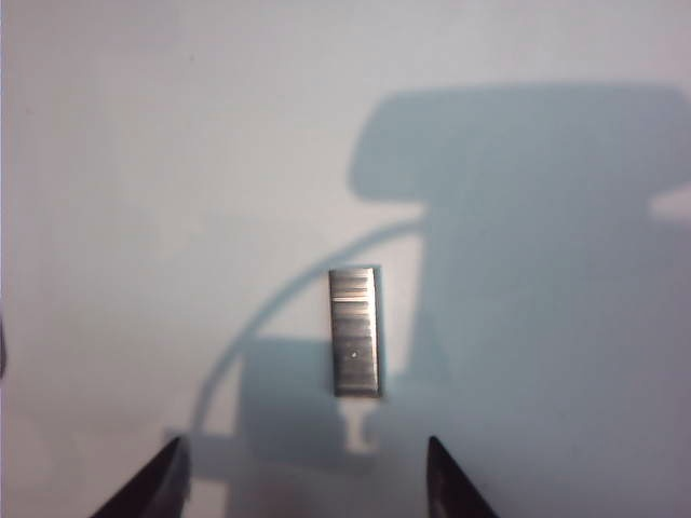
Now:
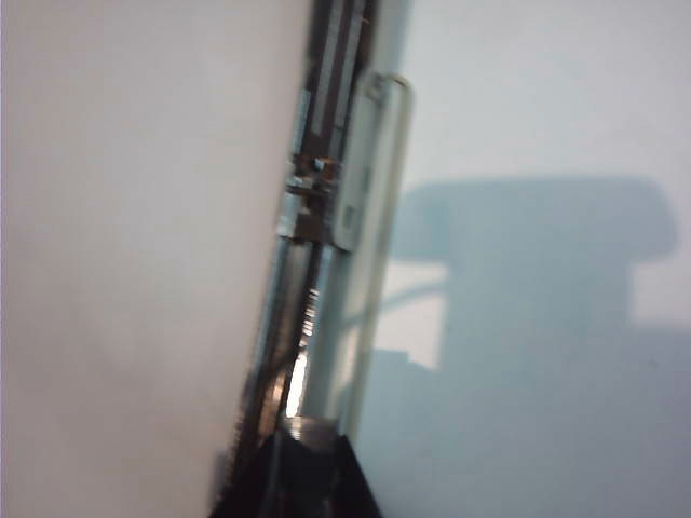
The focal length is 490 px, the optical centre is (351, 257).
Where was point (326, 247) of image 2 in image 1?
out of view
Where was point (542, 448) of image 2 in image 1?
[142, 190]
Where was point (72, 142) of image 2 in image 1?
out of view
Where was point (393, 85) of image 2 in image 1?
out of view
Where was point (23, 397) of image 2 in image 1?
out of view
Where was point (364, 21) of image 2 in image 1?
out of view
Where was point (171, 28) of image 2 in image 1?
out of view
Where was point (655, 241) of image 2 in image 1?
out of view
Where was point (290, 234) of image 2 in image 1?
out of view
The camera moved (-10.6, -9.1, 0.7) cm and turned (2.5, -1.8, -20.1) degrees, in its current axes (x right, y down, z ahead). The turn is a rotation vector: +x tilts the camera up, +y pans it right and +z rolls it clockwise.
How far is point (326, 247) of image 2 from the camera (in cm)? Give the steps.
In image 1: out of view, so can't triangulate
Estimated depth ≈ 13.9 cm
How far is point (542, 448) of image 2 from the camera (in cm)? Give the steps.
In image 1: (142, 190)
Lens distortion: small
With the camera's turn undone = (142, 190) rotated by (-2.5, 1.8, 20.1) degrees = (192, 148)
Shift in x = 192 - 542 = -350 px
Pixels from centre = 192 - 351 = -159 px
Depth = (focal length · move right - pixels from centre · move ahead) / shift = (490 · (-10.6) - (-159) · 0.7) / (-350) = (-5194 - (-111.3)) / (-350) = -5082.7 / (-350) = 14.5 cm
